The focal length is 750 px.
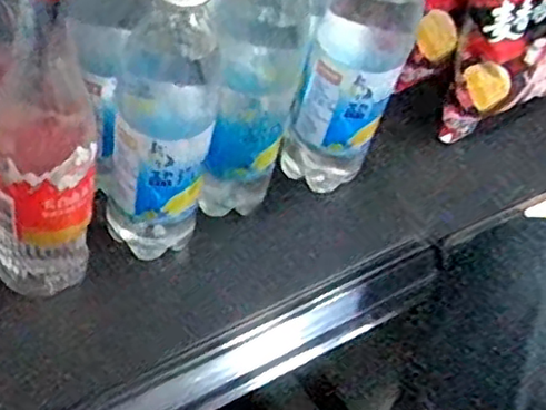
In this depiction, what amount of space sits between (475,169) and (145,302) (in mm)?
328

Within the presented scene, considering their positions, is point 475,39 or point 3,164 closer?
point 3,164

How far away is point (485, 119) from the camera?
0.692 m

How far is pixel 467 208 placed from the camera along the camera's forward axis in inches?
28.72

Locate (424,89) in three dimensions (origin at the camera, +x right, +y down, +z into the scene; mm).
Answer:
(127, -99, 695)

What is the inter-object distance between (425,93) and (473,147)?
0.067 meters

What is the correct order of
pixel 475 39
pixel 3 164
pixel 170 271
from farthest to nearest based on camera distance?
pixel 475 39, pixel 170 271, pixel 3 164

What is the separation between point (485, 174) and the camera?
72.7cm

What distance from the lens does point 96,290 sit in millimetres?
573

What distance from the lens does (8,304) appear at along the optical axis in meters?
0.559

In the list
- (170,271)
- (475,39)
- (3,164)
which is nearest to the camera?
(3,164)

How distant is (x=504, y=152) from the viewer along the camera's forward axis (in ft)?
2.380

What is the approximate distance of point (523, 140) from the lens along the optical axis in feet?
2.392

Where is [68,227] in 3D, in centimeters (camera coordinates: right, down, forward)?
(-13.7, 1.5, 48.9)

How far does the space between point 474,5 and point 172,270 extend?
0.316m

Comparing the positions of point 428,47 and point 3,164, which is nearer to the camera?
point 3,164

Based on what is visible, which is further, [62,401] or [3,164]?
[62,401]

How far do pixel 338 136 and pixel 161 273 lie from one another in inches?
6.66

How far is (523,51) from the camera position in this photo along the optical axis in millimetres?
659

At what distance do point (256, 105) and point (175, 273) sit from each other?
0.492 feet

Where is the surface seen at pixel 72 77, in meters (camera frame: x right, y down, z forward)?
(-0.113, -0.072, 0.416)

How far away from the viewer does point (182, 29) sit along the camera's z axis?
45.4cm

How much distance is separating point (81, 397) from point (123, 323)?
71mm
